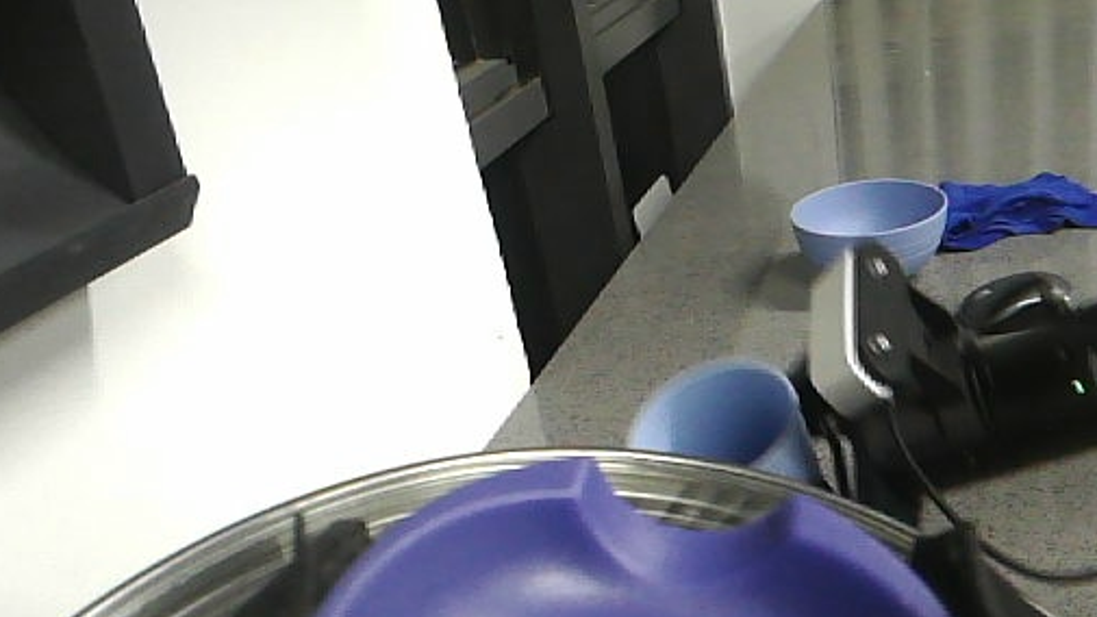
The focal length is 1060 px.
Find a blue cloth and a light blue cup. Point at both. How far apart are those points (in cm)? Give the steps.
Blue cloth: at (1028, 209), depth ~ 105.5 cm
Light blue cup: at (715, 418), depth ~ 53.6 cm
Difference across the image ~ 37.1 cm
Depth difference = 105.5 - 53.6 = 51.9 cm
Total distance = sqrt(difference across the image**2 + depth difference**2) = sqrt(37.1**2 + 51.9**2) = 63.8 cm
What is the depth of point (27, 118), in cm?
42.9
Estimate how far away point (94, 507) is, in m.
0.494
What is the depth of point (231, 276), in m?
0.584
